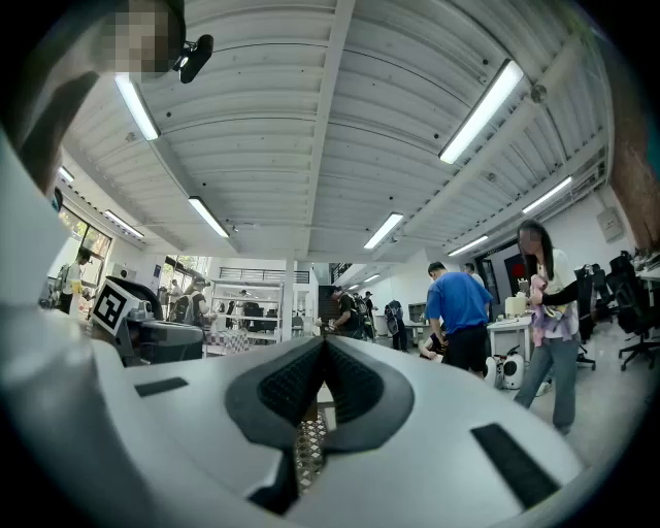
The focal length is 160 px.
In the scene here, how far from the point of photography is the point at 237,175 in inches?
72.53

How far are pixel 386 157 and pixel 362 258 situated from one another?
3.115 m

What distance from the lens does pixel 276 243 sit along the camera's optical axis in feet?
12.398

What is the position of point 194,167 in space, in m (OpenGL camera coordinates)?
(-1.848, 1.288, -1.555)

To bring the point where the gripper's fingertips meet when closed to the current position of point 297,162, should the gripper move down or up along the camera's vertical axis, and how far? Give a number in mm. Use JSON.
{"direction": "up", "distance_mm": 1287}

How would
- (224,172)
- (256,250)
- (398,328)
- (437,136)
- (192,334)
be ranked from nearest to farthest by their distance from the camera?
(192,334) < (437,136) < (224,172) < (398,328) < (256,250)

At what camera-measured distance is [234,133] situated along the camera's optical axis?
1.271m

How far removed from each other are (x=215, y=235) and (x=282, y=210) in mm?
1985

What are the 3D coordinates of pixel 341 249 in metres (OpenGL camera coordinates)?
(0.371, 0.320, -4.218)

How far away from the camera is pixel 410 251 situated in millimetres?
4290

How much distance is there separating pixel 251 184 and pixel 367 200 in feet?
5.997

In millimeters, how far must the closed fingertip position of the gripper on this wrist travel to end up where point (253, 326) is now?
4364

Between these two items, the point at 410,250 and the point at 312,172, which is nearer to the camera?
the point at 312,172

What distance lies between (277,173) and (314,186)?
0.535m

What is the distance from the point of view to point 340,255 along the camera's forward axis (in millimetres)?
4471

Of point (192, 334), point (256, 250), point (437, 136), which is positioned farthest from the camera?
point (256, 250)

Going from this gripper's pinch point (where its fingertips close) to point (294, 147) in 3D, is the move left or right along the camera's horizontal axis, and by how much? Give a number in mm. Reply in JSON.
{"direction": "left", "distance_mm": 386}

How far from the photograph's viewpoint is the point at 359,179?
79.68 inches

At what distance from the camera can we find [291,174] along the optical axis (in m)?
1.924

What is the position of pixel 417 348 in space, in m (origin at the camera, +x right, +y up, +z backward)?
(2.325, -2.288, -3.436)

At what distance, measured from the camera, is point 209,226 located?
2.845m

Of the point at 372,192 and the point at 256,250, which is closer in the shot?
the point at 372,192

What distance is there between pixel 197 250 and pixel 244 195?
2948 mm

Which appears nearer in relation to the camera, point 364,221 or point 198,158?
point 198,158

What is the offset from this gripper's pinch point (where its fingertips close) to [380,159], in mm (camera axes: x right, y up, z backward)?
(653, 1322, -1585)

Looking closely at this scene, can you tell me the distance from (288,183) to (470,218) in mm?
3756

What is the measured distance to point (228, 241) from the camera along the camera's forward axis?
3288mm
